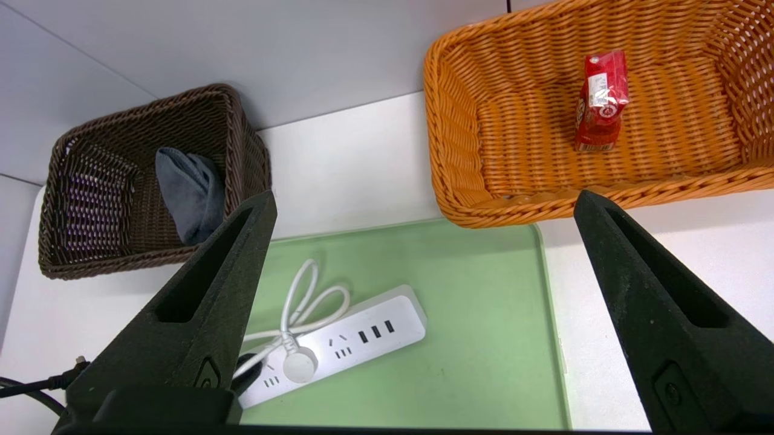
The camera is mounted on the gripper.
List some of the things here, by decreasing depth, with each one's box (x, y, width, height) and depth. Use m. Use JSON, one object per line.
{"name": "dark brown wicker basket", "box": [39, 84, 232, 195], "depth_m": 0.545}
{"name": "dark gray cloth", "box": [155, 147, 69, 98], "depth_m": 0.474}
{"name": "orange wicker basket", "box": [424, 0, 350, 227], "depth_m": 0.428}
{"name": "white power strip", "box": [239, 285, 188, 123], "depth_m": 0.382}
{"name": "green mat", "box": [242, 220, 326, 210], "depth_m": 0.373}
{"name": "red snack package", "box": [575, 50, 54, 101], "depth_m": 0.299}

